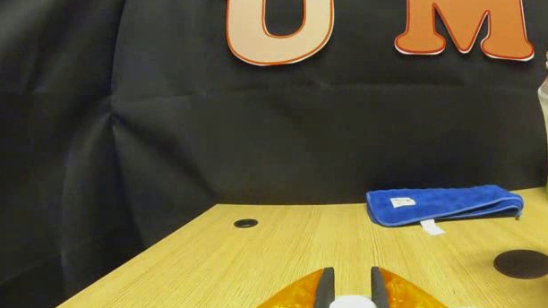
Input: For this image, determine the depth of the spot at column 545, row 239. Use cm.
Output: 29.9
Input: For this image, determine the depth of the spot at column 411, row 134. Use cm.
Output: 59.9
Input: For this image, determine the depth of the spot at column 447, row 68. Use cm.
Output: 52.7
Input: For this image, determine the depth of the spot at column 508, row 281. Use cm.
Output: 24.5
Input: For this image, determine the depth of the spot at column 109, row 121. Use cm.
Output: 66.4
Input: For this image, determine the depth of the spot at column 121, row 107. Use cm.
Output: 68.4
